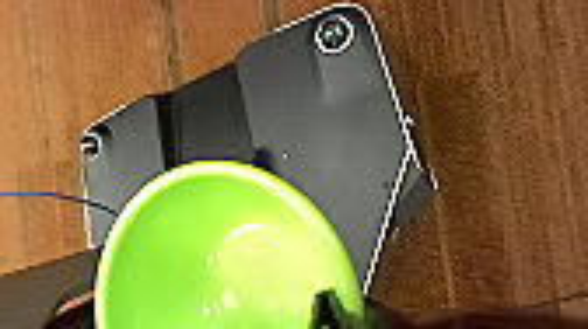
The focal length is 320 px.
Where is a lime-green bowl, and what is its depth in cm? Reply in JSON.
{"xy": [222, 253], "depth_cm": 17.9}
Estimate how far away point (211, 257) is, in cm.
18.0
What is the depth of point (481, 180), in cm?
64.4
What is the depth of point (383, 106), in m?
0.435
